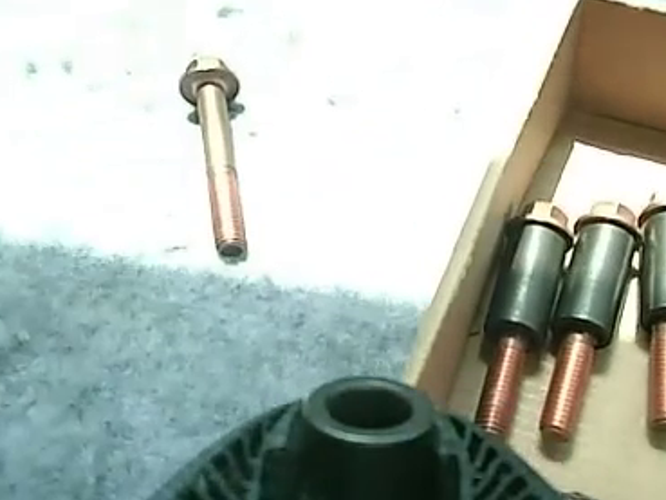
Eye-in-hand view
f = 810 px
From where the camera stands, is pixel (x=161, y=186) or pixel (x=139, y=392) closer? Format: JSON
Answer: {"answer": "pixel (x=139, y=392)"}
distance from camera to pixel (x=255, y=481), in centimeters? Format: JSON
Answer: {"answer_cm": 10.8}
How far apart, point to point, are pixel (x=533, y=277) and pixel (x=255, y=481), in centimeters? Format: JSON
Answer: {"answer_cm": 13.9}
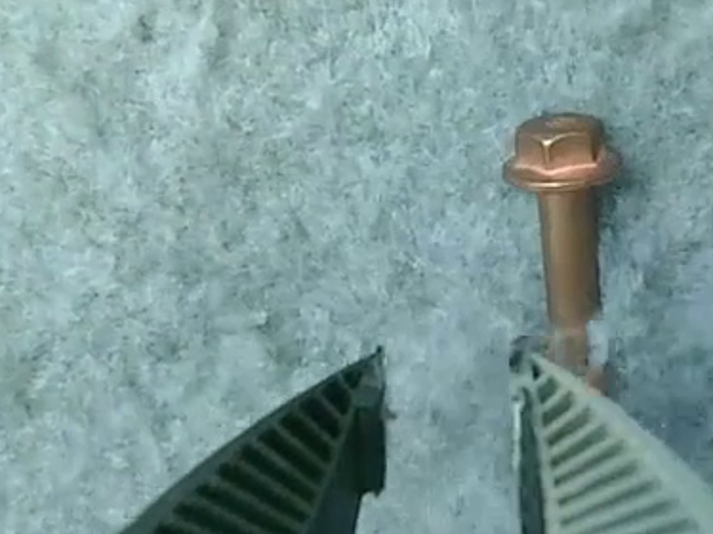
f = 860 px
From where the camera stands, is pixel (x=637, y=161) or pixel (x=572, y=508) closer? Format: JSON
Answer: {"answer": "pixel (x=572, y=508)"}
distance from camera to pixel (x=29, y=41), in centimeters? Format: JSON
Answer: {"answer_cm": 16.1}
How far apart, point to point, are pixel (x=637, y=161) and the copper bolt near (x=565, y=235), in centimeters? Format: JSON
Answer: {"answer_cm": 2.0}
